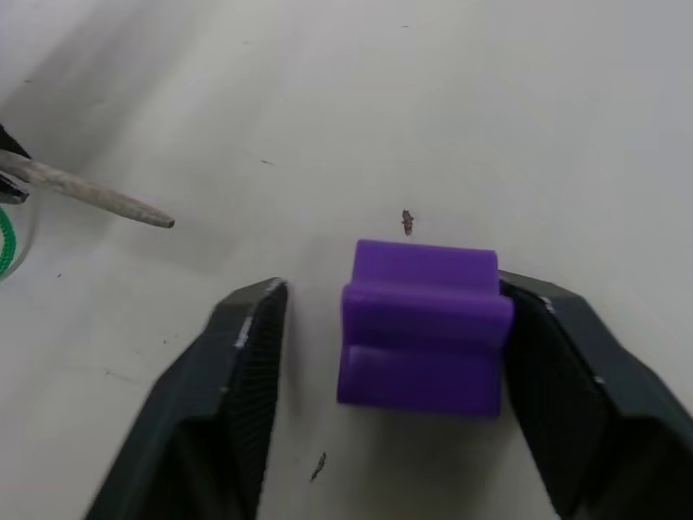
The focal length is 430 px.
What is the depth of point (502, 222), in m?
0.10
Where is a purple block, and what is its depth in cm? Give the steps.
Location: (425, 325)
Endpoints: (342, 321), (507, 335)
Apparent size = sqrt((507 - 342)**2 + (335 - 321)**2) = 166 px
Actual size ~ 3.2 cm
Depth = focal length * actual size / apparent size = 430 * 3.2 / 166 = 8.3 cm
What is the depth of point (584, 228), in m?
0.10
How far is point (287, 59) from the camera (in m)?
0.14
